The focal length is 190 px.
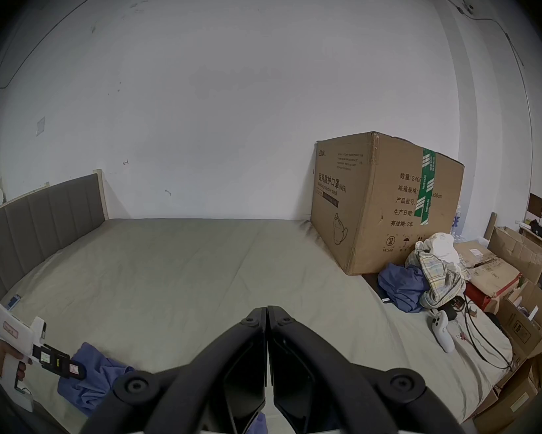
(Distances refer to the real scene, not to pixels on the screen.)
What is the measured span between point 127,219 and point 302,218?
4.006 feet

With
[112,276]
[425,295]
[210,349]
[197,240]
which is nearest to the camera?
[210,349]

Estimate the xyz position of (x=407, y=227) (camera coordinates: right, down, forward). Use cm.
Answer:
(50.2, 3.2, 56.9)

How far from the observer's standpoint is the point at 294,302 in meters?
0.488

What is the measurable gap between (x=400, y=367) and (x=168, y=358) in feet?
1.674

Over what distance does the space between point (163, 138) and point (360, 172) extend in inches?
43.32

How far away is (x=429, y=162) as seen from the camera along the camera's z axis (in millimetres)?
496

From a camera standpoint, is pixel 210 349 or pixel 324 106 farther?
pixel 324 106

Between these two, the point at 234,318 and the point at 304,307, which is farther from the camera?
the point at 304,307

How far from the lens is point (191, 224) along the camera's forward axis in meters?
1.030

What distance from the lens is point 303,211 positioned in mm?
1192

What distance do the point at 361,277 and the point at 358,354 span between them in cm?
33.4

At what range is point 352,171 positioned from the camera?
62.0cm

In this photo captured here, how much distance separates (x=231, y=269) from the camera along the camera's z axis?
62.7 centimetres

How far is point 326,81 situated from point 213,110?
2.314 ft

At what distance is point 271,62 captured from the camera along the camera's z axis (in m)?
0.877

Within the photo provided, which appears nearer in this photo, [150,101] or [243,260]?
[243,260]

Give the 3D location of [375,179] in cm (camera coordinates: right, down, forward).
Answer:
(32.2, -11.8, 51.5)

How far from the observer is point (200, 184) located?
43.08 inches

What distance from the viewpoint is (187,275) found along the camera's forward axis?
1.879ft

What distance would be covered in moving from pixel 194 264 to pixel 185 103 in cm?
93.6

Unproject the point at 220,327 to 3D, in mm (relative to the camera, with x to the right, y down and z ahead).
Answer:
(-122, 264, 388)

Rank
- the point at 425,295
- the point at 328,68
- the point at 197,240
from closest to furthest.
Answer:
the point at 425,295, the point at 197,240, the point at 328,68
